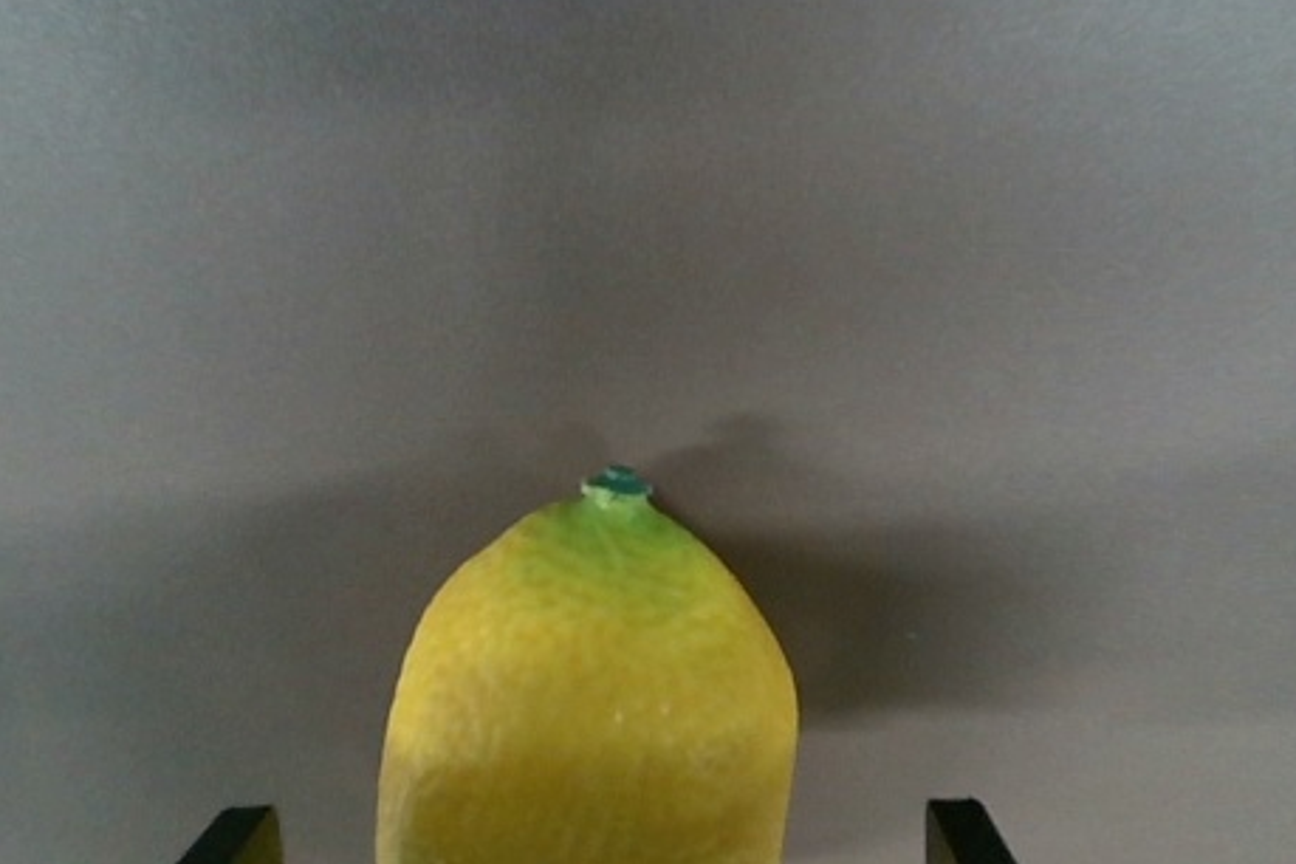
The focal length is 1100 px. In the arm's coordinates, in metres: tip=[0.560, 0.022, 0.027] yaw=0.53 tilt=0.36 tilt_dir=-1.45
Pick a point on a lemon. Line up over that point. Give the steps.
Lemon: at (588, 797)
Spot straight below the gripper: (607, 817)
Gap right in the image: about 0.000 m
Gap up in the image: about 0.016 m
Image right, in the arm's axes = (cos(yaw), sin(yaw)) = (cos(0.53), sin(0.53)) = (0.863, 0.506)
Image up, in the arm's axes = (-sin(yaw), cos(yaw)) = (-0.506, 0.863)
Move = gap right * image right + gap up * image up = 0.000 * (0.863, 0.506) + 0.016 * (-0.506, 0.863) = (-0.008, 0.014) m
Goal = tip + move = (0.560, 0.022) + (-0.008, 0.014) = (0.552, 0.036) m
Distance to move = sqrt((-0.008)^2 + 0.014^2) = 0.016 m
Lined up before the move (within 0.02 m)? 0.016 < 0.02, so yes
